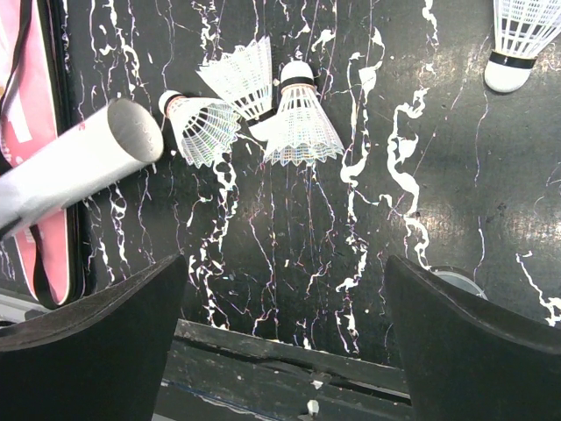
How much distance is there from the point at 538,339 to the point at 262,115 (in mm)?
274

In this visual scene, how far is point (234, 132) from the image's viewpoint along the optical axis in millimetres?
357

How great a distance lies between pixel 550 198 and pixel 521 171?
0.03 meters

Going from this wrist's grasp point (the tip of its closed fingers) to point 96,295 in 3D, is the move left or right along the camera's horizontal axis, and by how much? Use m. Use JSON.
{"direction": "left", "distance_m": 0.050}

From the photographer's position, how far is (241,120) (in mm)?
353

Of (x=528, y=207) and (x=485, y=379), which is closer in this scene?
(x=485, y=379)

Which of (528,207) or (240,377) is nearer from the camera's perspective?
(528,207)

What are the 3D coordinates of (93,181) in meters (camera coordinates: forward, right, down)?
(0.369, -0.181, -0.028)

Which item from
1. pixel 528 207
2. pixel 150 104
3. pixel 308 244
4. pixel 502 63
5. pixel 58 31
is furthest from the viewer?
pixel 58 31

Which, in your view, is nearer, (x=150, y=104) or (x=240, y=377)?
(x=150, y=104)

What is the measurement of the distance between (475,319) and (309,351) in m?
0.32

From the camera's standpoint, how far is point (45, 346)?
0.07 meters

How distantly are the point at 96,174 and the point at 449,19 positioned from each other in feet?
1.06

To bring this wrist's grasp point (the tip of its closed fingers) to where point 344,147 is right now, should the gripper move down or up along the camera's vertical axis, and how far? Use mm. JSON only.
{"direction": "up", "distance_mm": 70}

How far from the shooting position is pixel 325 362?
37.6cm

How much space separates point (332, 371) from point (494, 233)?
20.4 centimetres

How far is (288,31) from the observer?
31.4 centimetres

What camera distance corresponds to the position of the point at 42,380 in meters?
0.07

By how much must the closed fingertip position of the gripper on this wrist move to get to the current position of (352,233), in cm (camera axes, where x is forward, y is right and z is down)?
(18.1, 6.1, -0.1)

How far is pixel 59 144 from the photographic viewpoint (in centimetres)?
35.7

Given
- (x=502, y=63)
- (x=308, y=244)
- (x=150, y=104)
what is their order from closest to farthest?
(x=502, y=63)
(x=308, y=244)
(x=150, y=104)

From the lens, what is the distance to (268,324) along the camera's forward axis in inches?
15.51

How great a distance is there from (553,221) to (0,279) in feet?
2.44

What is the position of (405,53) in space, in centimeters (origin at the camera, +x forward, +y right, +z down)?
(27.9, 9.3, -11.7)

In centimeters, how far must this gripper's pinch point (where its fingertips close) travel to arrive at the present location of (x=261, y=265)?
23.4

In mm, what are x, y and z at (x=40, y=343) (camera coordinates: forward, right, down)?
(66, -42, 23)

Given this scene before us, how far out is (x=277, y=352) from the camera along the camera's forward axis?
40.2 centimetres
